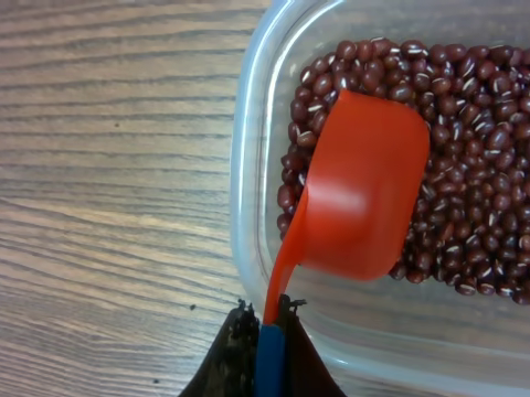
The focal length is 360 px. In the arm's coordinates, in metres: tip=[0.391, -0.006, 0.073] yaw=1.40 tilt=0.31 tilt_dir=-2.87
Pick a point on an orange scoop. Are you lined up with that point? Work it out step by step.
Orange scoop: pixel (346, 235)
Spot straight below the gripper: (296, 245)
Gap right in the picture ≈ 0.020 m
Gap up in the picture ≈ 0.019 m
Picture right, in the arm's axes = (cos(yaw), sin(yaw)) = (cos(1.40), sin(1.40)) = (0.170, 0.985)
Picture up, in the arm's axes = (-sin(yaw), cos(yaw)) = (-0.985, 0.170)
Move = gap right · picture right + gap up · picture up = 0.020 · (0.170, 0.985) + 0.019 · (-0.985, 0.170) = (-0.015, 0.023) m
Target = tip + move = (0.391, -0.006) + (-0.015, 0.023) = (0.376, 0.017) m
Length of the move = √((-0.015)² + 0.023²) = 0.027 m
Lined up (within 0.02 m)? 0.027 ≥ 0.02, so no
